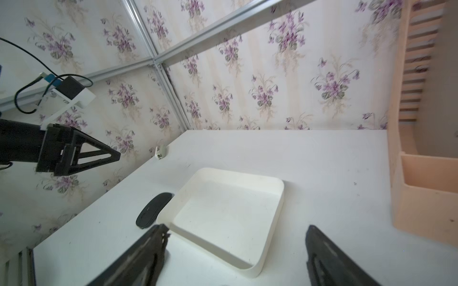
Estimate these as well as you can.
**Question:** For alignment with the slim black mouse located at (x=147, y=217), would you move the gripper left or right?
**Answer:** Left.

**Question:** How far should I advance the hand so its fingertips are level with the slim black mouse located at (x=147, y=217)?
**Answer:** Approx. 24.6 centimetres.

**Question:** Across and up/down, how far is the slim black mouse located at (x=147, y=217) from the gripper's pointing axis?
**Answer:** Left by 23.3 centimetres, down by 28.6 centimetres.

